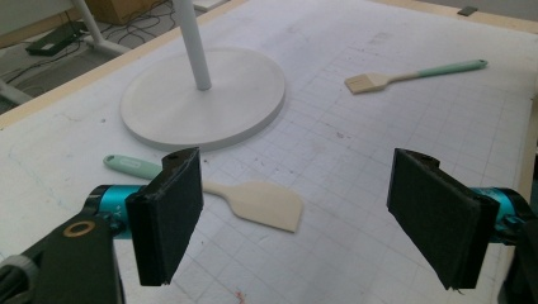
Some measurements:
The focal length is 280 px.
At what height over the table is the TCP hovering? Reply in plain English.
The tips are 12.5 cm up.
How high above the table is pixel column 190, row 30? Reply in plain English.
Its height is 8.7 cm.
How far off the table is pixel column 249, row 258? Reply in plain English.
Its height is 0.0 cm.
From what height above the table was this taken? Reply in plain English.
The camera is at 21.4 cm.
